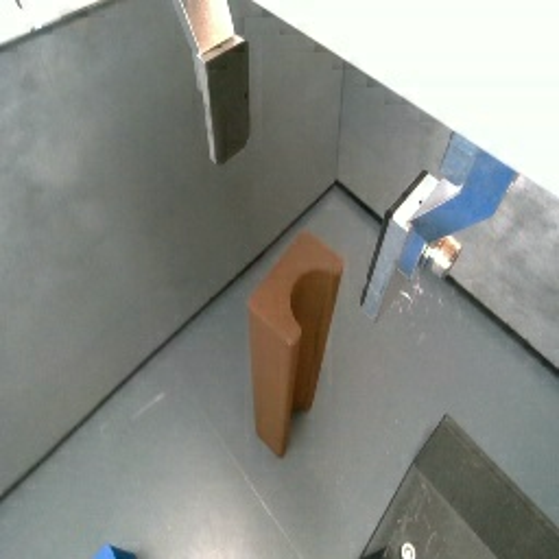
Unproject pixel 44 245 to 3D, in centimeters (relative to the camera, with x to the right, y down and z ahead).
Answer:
(-17.7, -2.1, 26.3)

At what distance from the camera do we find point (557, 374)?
0.315 metres

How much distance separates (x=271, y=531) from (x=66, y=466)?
0.170 m

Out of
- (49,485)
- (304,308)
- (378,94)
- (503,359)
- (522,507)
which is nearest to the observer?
(304,308)

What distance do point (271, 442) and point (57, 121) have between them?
0.826ft

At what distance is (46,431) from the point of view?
0.886 feet

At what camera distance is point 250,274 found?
1.187 ft

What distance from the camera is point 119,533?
254 millimetres

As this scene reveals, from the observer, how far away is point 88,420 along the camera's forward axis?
0.290 meters

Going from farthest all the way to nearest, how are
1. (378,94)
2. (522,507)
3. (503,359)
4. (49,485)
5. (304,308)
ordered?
(378,94) → (503,359) → (49,485) → (522,507) → (304,308)

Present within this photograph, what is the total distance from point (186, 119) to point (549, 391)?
1.250ft

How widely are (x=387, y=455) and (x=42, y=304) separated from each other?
29.1 cm

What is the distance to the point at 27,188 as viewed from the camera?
10.08 inches

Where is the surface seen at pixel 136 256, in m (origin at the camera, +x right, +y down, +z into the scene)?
(-0.120, -0.017, 0.299)

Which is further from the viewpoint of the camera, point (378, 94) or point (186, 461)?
point (378, 94)

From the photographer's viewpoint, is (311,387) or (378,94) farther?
(378,94)

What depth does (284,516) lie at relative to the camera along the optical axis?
261mm

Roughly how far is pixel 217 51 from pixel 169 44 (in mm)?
219

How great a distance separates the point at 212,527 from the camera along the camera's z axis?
257mm

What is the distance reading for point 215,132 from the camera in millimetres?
139

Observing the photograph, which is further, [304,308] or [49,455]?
[49,455]

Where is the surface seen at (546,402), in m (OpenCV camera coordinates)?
(0.246, 0.081, 0.304)

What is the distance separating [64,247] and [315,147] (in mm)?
268
